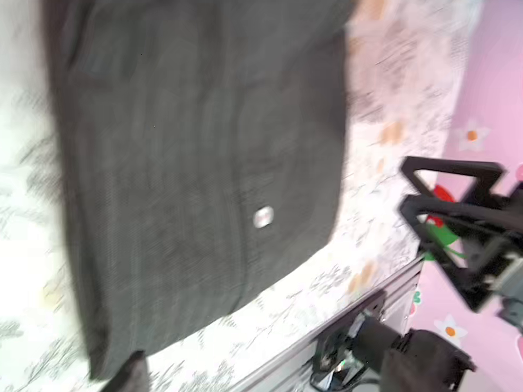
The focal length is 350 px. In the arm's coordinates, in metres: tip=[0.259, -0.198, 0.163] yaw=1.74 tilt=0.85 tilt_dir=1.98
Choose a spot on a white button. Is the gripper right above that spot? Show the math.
White button: at (265, 213)
Going straight down, the gripper lands at: (80, 234)
Gap right in the picture ≈ 0.113 m
Gap up in the picture ≈ -0.022 m (measured in the arm's xy plane; from this camera angle, the point appears above the landing spot)
Picture right, in the arm's axes = (cos(yaw), sin(yaw)) = (cos(1.74), sin(1.74)) = (-0.168, 0.986)
Picture up, in the arm's axes = (-sin(yaw), cos(yaw)) = (-0.986, -0.168)
Move = gap right · picture right + gap up · picture up = 0.113 · (-0.168, 0.986) + (-0.022) · (-0.986, -0.168) = (0.003, 0.115) m
Target = tip + move = (0.259, -0.198) + (0.003, 0.115) = (0.262, -0.083) m
Distance to move = √(0.003² + 0.115²) = 0.115 m
Lined up (within 0.02 m)? 0.115 ≥ 0.02, so no
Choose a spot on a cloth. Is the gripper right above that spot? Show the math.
Cloth: at (198, 9)
Going straight down, the gripper lands at: (80, 234)
Gap right in the picture ≈ 0.064 m
Gap up in the picture ≈ 0.096 m
Picture right, in the arm's axes = (cos(yaw), sin(yaw)) = (cos(1.74), sin(1.74)) = (-0.168, 0.986)
Picture up, in the arm's axes = (-sin(yaw), cos(yaw)) = (-0.986, -0.168)
Move = gap right · picture right + gap up · picture up = 0.064 · (-0.168, 0.986) + 0.096 · (-0.986, -0.168) = (-0.105, 0.047) m
Target = tip + move = (0.259, -0.198) + (-0.105, 0.047) = (0.154, -0.151) m
Distance to move = √((-0.105)² + 0.047²) = 0.115 m
Lined up (within 0.02 m)? 0.115 ≥ 0.02, so no
